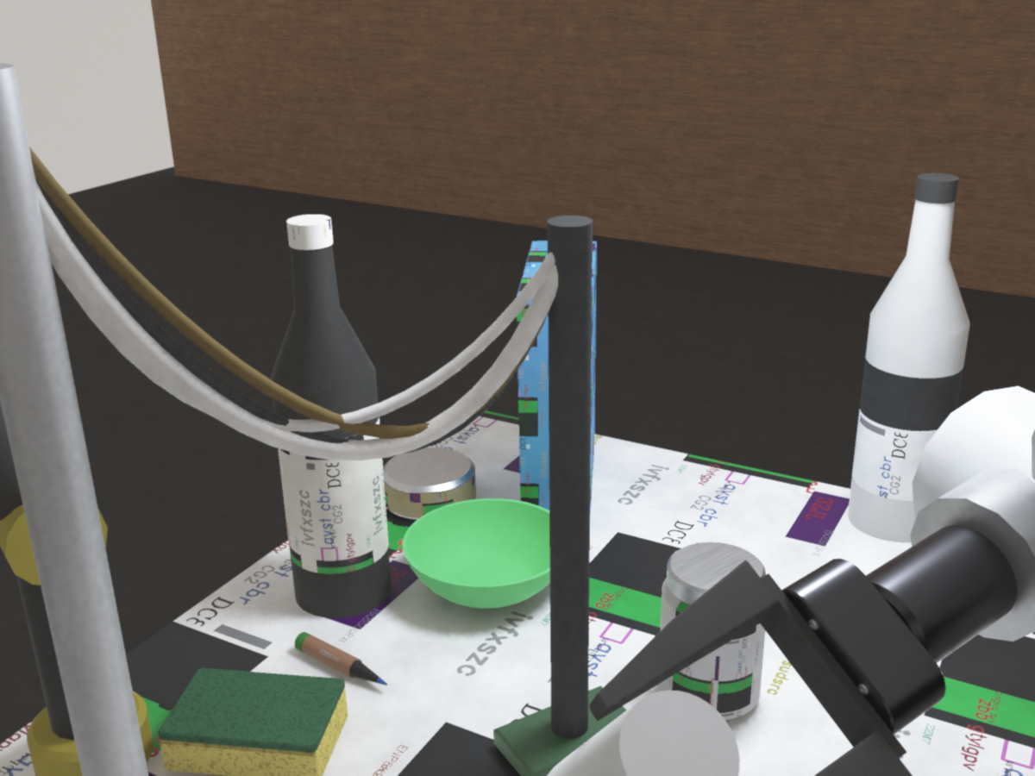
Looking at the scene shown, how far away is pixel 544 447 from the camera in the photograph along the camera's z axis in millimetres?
928

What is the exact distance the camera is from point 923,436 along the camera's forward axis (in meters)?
0.89

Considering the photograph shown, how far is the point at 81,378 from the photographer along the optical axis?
3479 mm

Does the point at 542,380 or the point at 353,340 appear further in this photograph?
the point at 542,380

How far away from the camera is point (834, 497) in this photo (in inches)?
39.58

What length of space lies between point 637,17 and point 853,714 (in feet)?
14.16

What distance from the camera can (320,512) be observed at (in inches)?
31.89

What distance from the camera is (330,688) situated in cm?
72.0

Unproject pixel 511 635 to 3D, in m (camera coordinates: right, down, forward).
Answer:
(-0.004, 0.184, 0.821)

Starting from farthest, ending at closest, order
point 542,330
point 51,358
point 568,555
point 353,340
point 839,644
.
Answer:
point 542,330 > point 353,340 > point 568,555 > point 839,644 > point 51,358

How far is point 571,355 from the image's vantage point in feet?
1.95

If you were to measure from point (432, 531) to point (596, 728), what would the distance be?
0.832ft

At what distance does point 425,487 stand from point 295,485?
0.18m

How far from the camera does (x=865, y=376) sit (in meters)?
0.91

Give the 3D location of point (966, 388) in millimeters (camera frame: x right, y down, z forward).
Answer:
(1329, 1, 3280)

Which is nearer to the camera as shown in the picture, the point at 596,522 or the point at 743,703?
the point at 743,703

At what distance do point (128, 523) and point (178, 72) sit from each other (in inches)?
156.89
